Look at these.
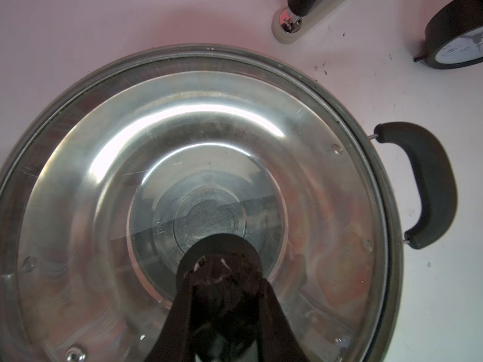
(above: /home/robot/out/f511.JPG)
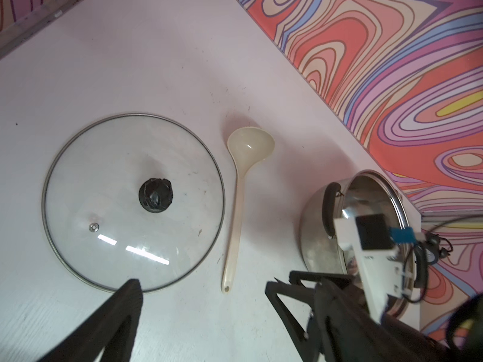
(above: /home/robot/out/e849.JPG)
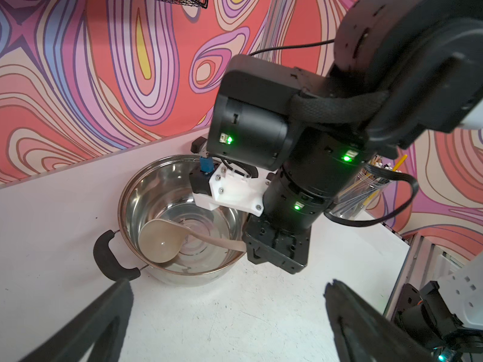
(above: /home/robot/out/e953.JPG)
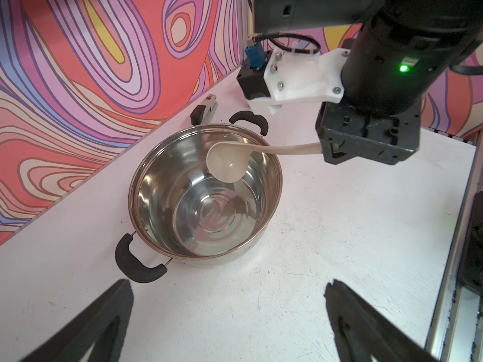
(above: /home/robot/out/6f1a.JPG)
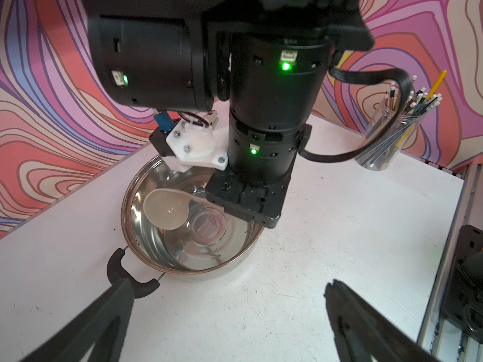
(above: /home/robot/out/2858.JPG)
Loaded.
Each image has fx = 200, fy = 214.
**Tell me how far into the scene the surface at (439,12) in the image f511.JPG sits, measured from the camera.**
~10.0 inches

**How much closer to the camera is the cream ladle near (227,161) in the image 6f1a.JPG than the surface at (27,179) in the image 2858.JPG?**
2.5 inches

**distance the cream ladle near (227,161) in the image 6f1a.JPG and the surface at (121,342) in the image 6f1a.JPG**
~12.3 inches

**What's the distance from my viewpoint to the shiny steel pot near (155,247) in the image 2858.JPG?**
~14.2 inches

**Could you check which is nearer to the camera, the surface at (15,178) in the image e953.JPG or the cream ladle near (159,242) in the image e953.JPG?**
the cream ladle near (159,242) in the image e953.JPG

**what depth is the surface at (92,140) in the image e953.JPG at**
~21.2 inches

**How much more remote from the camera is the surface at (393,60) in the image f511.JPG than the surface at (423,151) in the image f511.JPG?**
~5.5 inches

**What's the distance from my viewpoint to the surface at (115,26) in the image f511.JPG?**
~8.8 inches

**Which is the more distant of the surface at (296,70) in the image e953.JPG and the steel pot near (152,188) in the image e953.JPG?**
the steel pot near (152,188) in the image e953.JPG

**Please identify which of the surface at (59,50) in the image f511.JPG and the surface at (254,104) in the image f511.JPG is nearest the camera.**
the surface at (254,104) in the image f511.JPG

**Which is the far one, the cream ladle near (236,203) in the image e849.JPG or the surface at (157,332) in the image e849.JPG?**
the cream ladle near (236,203) in the image e849.JPG

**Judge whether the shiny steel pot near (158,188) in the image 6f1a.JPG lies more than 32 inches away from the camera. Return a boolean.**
false

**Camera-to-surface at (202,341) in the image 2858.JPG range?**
~12.8 inches

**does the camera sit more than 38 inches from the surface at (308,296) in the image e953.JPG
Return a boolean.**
false

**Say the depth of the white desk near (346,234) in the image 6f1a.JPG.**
~15.6 inches

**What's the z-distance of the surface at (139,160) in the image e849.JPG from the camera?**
~11.8 inches

